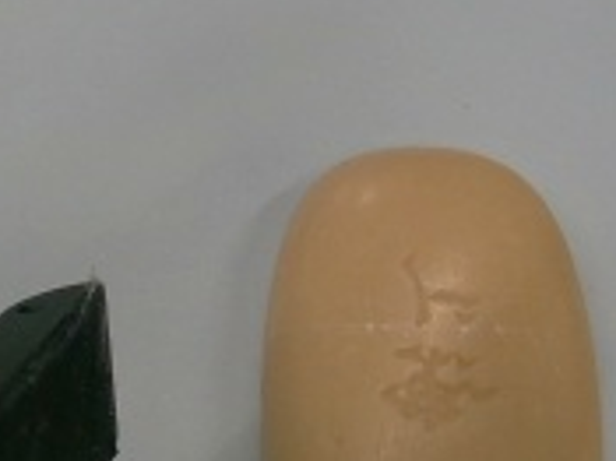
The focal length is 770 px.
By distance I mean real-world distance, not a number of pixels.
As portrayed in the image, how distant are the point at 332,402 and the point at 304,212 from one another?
0.126 ft

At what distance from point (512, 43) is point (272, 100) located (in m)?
0.060

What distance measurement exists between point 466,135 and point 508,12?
40mm

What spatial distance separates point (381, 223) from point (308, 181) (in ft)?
0.118

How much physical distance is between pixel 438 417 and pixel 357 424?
0.50 inches

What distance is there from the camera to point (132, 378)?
5.81 inches

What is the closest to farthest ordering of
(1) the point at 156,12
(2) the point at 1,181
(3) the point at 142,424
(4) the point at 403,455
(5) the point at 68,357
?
(5) the point at 68,357
(4) the point at 403,455
(3) the point at 142,424
(2) the point at 1,181
(1) the point at 156,12

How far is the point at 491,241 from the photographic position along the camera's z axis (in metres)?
0.135

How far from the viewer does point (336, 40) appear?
0.624 ft

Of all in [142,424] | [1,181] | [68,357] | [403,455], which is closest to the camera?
[68,357]

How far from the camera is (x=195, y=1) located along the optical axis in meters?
0.198

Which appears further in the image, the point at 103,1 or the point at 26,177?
the point at 103,1

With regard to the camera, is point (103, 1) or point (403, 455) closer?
point (403, 455)

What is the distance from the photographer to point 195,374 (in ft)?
0.484

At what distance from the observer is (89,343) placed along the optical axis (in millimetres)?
90

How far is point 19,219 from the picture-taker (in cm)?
16.7

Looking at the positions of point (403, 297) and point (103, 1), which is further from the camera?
point (103, 1)

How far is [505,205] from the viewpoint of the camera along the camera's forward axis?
0.139m

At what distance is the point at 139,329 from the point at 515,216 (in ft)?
0.250

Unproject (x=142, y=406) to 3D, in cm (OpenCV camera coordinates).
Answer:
(-3.2, 3.4, 14.5)

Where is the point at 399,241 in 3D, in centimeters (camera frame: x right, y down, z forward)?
(1.6, 0.2, 13.5)

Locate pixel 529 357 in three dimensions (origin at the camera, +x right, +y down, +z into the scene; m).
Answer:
(0.036, 0.021, 0.123)

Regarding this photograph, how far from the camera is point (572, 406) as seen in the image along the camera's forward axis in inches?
4.73
